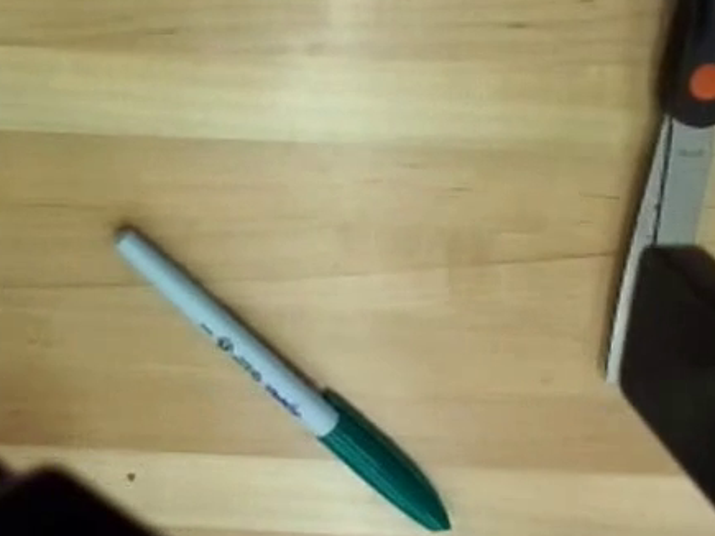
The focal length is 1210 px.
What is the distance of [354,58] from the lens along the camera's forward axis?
36.9 centimetres

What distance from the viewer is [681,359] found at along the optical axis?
16.2 centimetres

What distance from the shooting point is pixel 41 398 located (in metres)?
0.39

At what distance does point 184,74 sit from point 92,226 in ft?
0.18

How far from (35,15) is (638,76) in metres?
0.18

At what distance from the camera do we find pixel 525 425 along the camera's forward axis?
417mm

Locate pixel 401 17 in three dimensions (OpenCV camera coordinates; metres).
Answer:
(0.013, -0.075, 0.368)

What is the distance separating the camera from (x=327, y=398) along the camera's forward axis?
39.5 cm

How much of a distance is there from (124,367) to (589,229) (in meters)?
0.15

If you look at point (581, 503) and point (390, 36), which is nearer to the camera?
point (390, 36)

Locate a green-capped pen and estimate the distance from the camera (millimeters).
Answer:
(245, 354), 382 millimeters

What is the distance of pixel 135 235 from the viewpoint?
0.37m

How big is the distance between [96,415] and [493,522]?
0.445 feet

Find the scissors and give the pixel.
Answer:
(705, 9)

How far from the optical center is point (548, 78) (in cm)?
38.2

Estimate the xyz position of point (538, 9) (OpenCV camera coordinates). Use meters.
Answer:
(0.052, -0.077, 0.374)

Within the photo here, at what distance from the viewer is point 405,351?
402 mm

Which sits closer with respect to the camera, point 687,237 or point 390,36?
point 390,36

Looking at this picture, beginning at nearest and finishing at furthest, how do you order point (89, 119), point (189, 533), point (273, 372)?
1. point (89, 119)
2. point (273, 372)
3. point (189, 533)
